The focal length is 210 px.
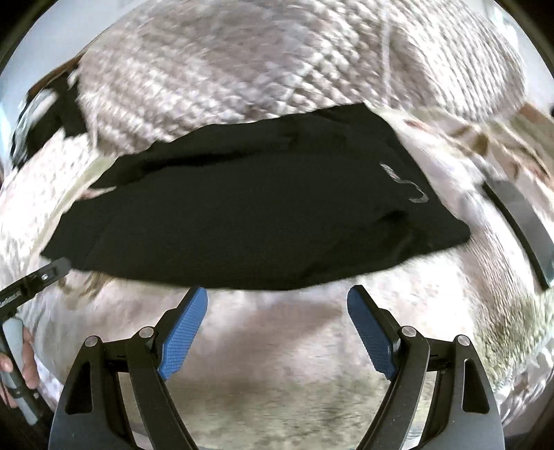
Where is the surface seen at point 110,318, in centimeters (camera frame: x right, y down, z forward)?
(-14.4, 7.5, 13.3)

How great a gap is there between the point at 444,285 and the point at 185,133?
537 mm

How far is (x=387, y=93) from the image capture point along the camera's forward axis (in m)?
0.37

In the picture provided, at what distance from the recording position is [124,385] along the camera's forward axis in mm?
94

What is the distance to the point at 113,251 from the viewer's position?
184mm

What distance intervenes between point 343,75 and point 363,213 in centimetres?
38.6

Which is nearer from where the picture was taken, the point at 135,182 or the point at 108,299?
the point at 108,299

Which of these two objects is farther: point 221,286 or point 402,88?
point 402,88

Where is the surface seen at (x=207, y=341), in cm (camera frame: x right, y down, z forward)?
(-4.3, 7.0, 11.8)

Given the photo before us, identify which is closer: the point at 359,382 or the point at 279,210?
the point at 359,382

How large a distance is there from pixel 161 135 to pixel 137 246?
15.08 inches

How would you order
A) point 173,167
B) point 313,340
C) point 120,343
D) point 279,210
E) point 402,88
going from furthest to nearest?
1. point 402,88
2. point 173,167
3. point 279,210
4. point 313,340
5. point 120,343

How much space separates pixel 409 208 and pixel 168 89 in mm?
533

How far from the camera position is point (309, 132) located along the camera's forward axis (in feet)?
0.90

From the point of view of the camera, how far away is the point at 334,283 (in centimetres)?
13.5

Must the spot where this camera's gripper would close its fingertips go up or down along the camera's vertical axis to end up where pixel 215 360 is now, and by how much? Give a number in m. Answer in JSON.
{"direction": "down", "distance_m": 0.042}

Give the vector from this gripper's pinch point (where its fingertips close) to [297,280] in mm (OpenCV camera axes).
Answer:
(13, -5, 7)

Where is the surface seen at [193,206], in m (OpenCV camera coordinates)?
(-0.087, -0.028, 0.214)

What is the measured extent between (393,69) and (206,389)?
592mm

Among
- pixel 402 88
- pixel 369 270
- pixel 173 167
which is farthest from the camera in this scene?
pixel 402 88

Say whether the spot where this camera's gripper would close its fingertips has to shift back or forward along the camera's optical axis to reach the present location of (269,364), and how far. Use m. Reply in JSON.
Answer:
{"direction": "back", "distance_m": 0.024}

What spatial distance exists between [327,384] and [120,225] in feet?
0.88

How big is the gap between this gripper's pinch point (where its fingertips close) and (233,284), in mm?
33

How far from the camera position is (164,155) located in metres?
0.29

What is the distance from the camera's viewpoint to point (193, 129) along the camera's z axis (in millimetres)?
429

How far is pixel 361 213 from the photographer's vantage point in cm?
16.2

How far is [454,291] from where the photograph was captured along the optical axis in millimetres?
108
